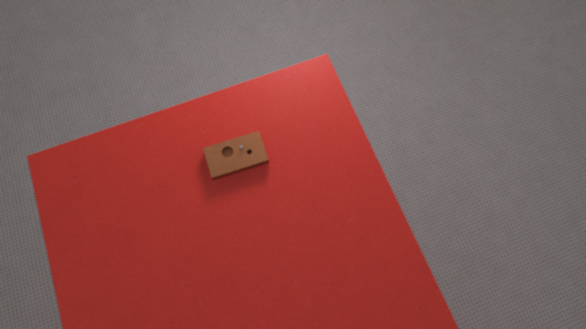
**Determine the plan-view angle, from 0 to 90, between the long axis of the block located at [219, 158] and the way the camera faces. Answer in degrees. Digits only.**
72

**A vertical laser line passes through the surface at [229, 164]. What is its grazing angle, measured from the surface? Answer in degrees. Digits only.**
90

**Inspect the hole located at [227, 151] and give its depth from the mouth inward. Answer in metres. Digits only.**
0.015

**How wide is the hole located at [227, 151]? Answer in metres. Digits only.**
0.025

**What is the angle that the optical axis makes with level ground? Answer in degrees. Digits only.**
71

